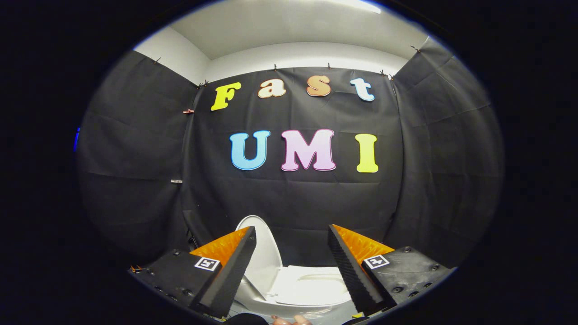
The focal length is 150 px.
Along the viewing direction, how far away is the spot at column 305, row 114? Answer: 1024 mm
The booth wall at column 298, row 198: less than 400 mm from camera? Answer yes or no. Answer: no
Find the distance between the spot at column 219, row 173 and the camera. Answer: 1002 mm
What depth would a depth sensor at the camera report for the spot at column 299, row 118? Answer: 1019 mm
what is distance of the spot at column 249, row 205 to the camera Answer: 970 mm
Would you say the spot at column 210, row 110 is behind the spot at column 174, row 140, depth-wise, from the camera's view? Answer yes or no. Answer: yes
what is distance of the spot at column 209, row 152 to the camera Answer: 1029 mm
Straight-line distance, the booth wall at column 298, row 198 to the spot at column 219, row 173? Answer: 608 mm
